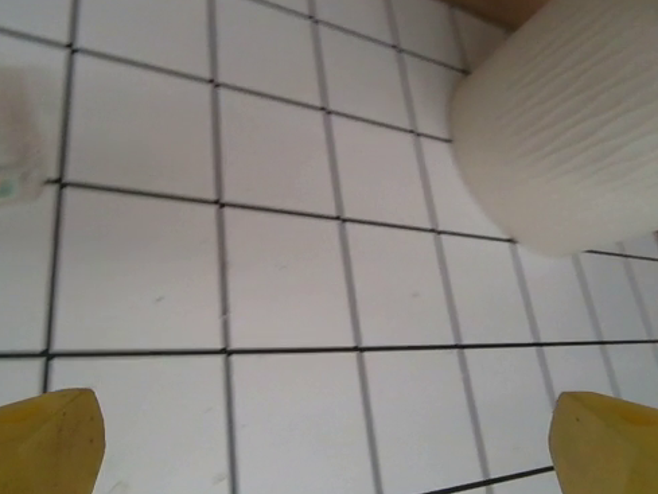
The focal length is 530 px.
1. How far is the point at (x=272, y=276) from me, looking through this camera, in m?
0.364 m.
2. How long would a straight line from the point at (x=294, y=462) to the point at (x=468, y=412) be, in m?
0.156 m.
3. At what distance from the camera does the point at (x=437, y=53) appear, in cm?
56.9 cm.
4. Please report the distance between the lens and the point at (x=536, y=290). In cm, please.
51.4 cm.
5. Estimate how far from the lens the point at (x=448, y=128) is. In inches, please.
20.9 in.
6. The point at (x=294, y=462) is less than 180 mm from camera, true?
No.
